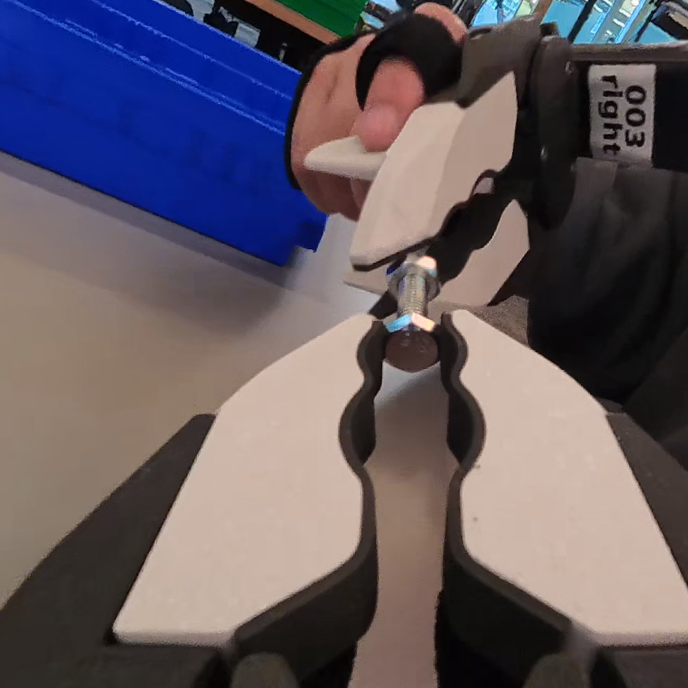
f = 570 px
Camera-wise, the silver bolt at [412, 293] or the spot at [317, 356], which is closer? spot at [317, 356]
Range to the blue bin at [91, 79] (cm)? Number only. 40.2
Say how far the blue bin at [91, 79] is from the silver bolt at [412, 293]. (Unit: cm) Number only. 34.9
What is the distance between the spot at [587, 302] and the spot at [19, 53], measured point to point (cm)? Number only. 41.1
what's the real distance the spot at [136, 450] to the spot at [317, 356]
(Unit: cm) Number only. 20.1
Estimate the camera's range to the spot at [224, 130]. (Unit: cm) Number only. 40.9
